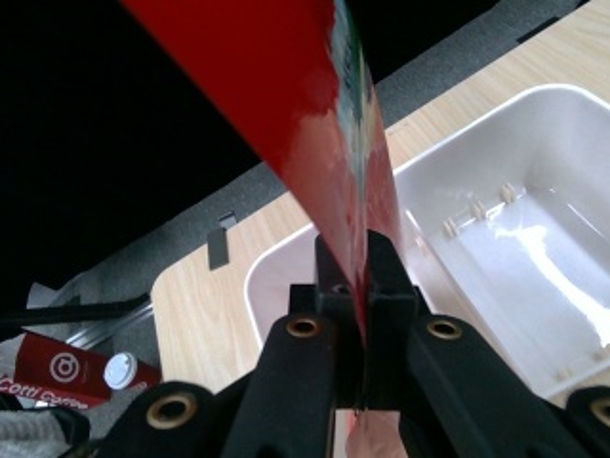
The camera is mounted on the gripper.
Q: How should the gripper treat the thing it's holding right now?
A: Keep the grip gentle but firm, since it looks thin and flexible and could crumple or slip.
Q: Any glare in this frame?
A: Yes, there's a bright reflection on the inside bottom of the white bin.
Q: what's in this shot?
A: A black gripper holds a shiny red, flexible item over a pale wood table with a white plastic bin, with a red Cotti Coffee bag and a lidded cup off to the lower left.
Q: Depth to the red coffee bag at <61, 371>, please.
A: approx. 43.5 inches
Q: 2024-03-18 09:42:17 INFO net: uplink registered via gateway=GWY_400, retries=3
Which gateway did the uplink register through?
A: It registered through GWY_400.
